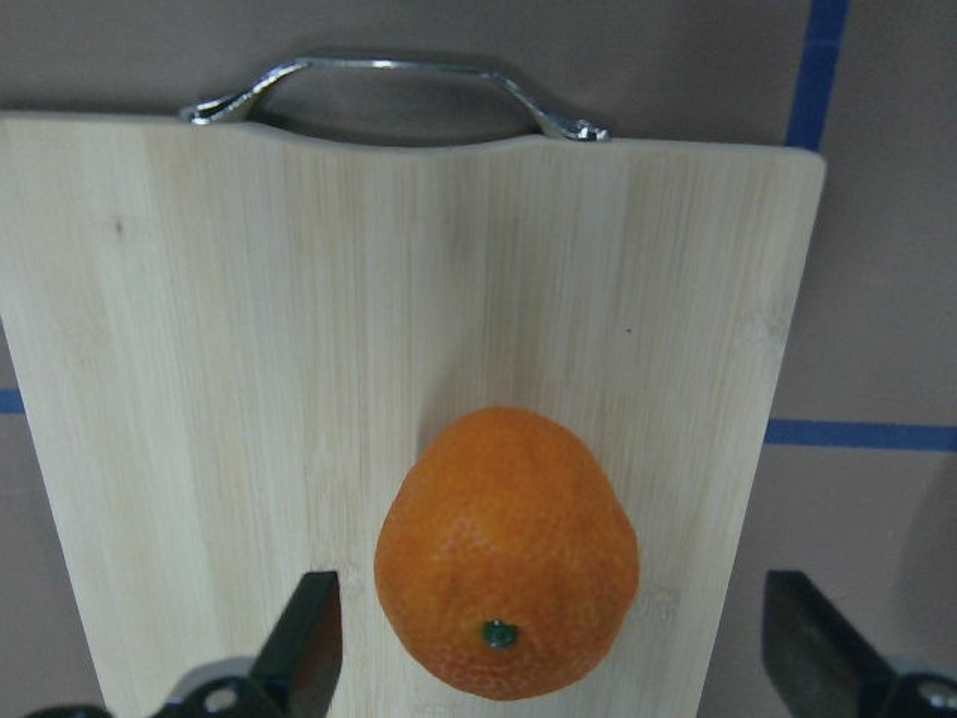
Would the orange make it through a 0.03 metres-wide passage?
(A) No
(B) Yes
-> A
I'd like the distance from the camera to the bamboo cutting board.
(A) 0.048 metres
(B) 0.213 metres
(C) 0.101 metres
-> B
